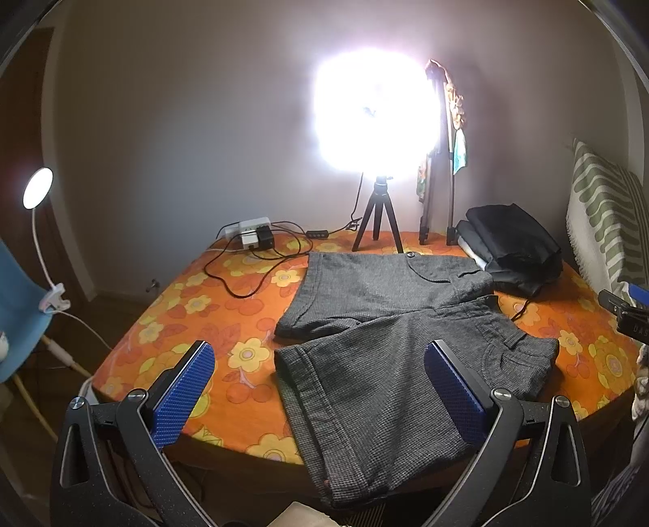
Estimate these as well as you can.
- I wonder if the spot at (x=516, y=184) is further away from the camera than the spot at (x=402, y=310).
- yes
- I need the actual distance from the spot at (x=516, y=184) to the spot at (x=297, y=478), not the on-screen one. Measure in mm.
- approx. 908 millimeters
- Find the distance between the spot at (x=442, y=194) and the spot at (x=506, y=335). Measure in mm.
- approx. 485 millimeters
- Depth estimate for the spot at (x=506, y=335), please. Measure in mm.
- approx. 300 millimeters
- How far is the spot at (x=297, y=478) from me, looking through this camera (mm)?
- approx. 214 millimeters
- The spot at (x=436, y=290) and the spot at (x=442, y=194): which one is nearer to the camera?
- the spot at (x=436, y=290)
